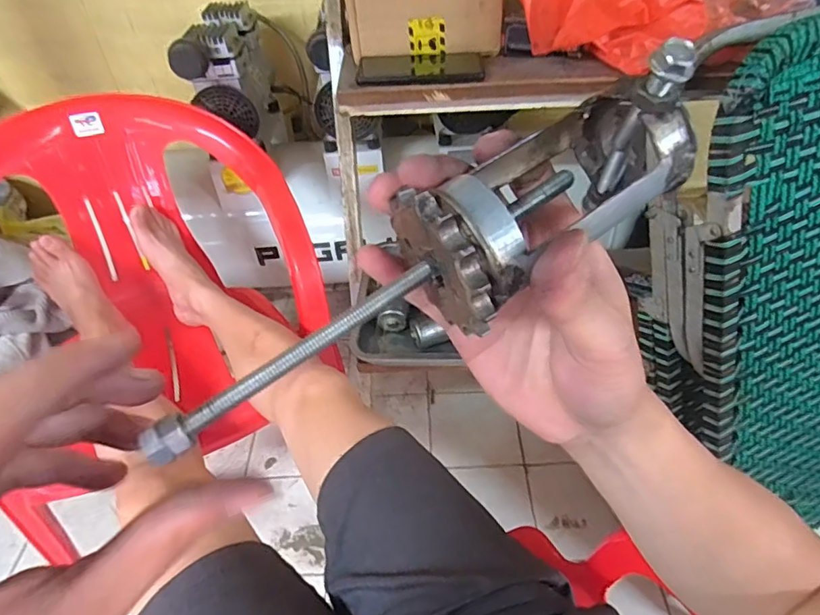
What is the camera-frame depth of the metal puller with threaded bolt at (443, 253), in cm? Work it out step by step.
Edges: (137, 439), (689, 126)
Real size across the view ≈ 22.0 cm
Size in the image = sqrt((689 - 137)^2 + (439 - 126)^2) = 635 px
Focal length ≈ 520 px
Distance from the camera = focal length * real size / size in the image = 520 * 22.0 / 635 = 18.0 cm
